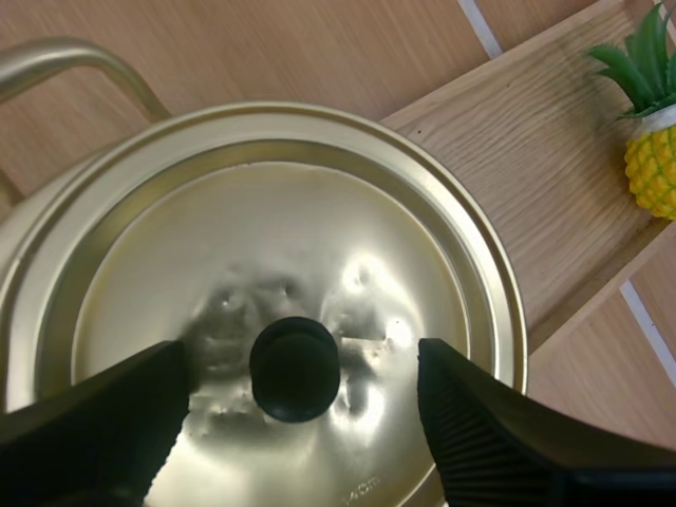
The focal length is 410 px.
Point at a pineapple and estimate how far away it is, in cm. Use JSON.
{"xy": [655, 160], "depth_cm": 24.6}
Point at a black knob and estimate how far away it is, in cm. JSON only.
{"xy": [294, 369], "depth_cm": 11.7}
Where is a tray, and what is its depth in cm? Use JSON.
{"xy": [529, 168], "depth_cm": 25.8}
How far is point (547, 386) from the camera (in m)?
0.258
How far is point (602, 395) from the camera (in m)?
0.272
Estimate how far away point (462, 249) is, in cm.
14.9
